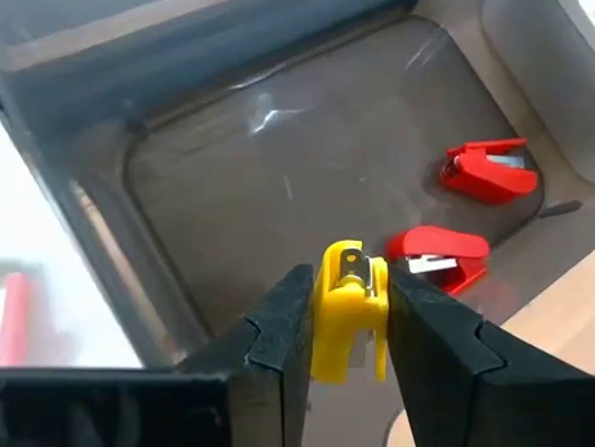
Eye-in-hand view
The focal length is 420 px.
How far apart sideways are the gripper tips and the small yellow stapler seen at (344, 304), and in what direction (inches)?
left: 0.1
